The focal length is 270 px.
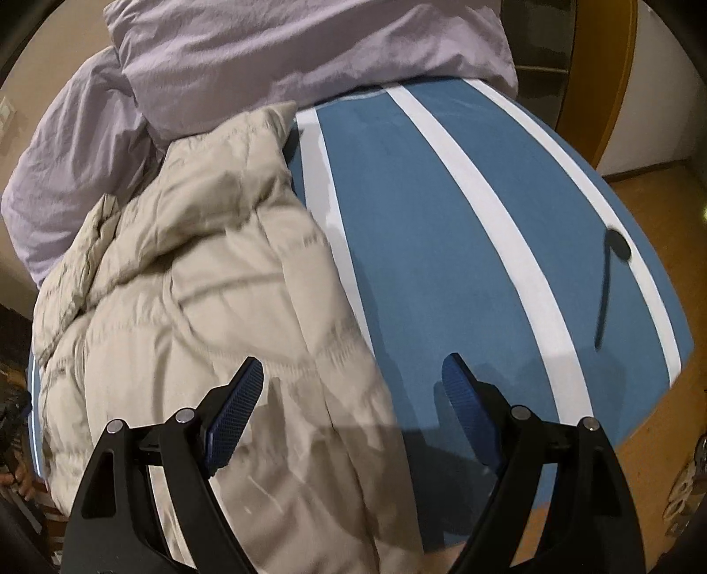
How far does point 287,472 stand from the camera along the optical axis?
4.64 inches

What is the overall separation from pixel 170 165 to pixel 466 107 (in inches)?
16.80

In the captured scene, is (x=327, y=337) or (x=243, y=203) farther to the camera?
(x=243, y=203)

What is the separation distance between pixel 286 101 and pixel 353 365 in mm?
359

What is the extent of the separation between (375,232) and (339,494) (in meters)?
0.173

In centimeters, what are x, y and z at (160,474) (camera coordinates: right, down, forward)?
(-14.0, 13.6, 12.7)

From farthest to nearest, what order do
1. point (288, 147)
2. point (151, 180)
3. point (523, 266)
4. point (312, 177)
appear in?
point (151, 180) > point (288, 147) > point (312, 177) > point (523, 266)

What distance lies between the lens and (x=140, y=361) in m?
0.151

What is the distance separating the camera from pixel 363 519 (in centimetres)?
10.4

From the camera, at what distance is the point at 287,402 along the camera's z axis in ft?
0.449

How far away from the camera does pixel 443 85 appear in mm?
300

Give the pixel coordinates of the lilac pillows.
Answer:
[287,48]

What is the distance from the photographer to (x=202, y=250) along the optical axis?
190mm

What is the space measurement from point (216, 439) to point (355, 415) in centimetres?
7.7

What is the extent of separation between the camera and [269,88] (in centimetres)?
28.8

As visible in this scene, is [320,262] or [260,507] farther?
[320,262]

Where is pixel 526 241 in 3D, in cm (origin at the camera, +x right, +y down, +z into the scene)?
(13.0, -3.5, 17.1)

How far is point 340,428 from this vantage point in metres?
0.126

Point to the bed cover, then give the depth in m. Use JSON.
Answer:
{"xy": [442, 243], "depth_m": 0.184}
